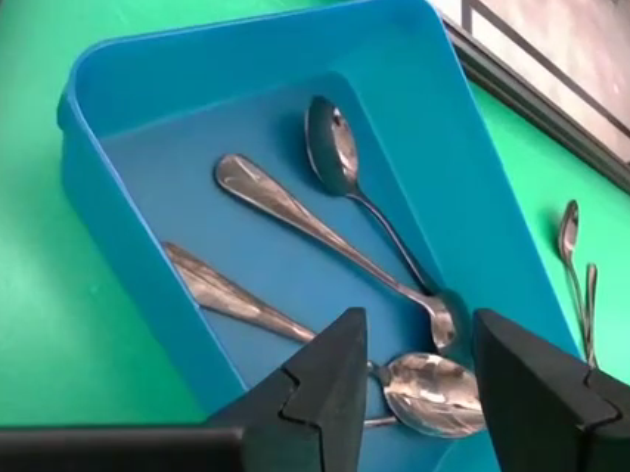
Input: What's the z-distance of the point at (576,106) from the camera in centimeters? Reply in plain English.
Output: From the viewpoint of this photo, the point at (576,106) is 234.1 centimeters away.
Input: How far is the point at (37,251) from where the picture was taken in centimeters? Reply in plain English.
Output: In this image, the depth of the point at (37,251) is roughly 18.4 centimeters.
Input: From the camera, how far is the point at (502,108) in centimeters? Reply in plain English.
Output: The camera sees the point at (502,108) at a depth of 39.5 centimeters.
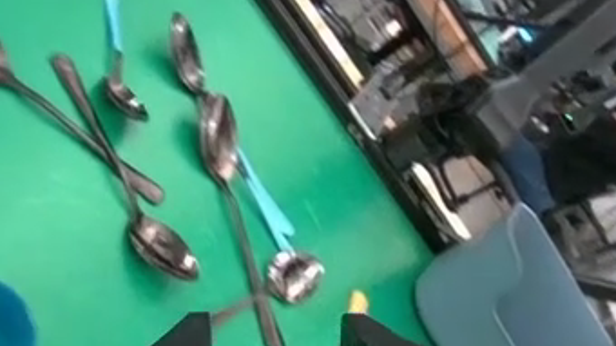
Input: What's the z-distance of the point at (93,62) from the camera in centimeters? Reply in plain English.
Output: From the viewpoint of this photo, the point at (93,62) is 39.5 centimeters away.
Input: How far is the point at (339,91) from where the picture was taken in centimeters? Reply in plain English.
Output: In this image, the depth of the point at (339,91) is roughly 71.9 centimeters.
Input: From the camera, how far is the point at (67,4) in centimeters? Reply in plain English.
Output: The camera sees the point at (67,4) at a depth of 40.4 centimeters.
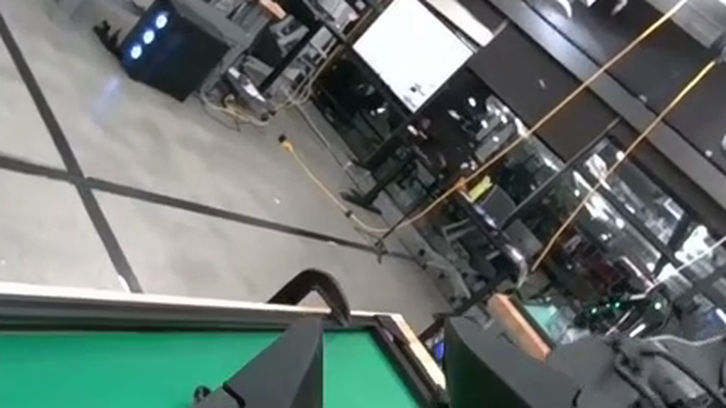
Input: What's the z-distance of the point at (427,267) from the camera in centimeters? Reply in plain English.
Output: From the viewpoint of this photo, the point at (427,267) is 473.3 centimeters away.
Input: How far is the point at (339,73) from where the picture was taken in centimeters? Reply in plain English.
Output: In this image, the depth of the point at (339,73) is roughly 557.9 centimeters.
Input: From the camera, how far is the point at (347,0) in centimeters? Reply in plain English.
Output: The camera sees the point at (347,0) at a depth of 377.3 centimeters.
